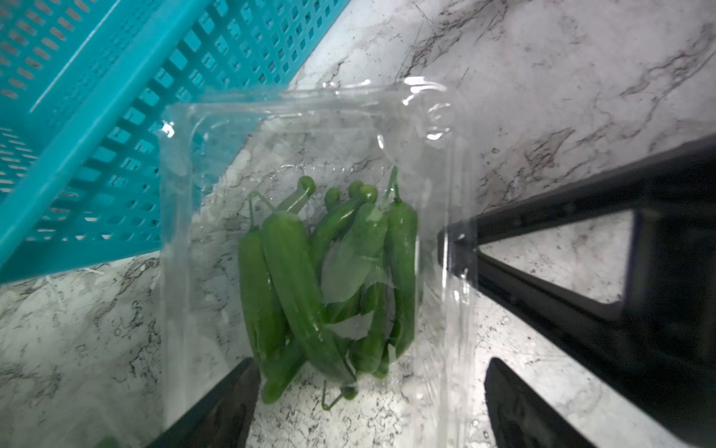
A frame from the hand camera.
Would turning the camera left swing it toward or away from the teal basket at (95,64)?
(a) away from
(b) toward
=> b
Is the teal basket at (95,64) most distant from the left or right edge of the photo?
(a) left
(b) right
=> b
